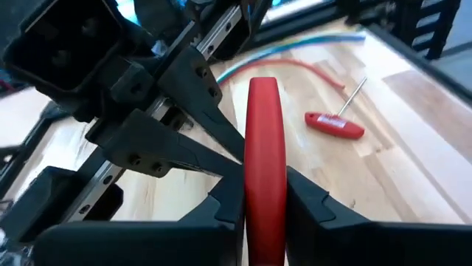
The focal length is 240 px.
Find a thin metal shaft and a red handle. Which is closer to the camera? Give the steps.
Thin metal shaft: pixel (359, 86), depth ≈ 35.3 cm
Red handle: pixel (264, 148), depth ≈ 8.5 cm
Compare the depths: 8.5 < 35.3
Answer: red handle
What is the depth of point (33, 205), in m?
0.114
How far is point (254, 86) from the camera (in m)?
0.102
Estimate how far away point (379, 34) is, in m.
0.422
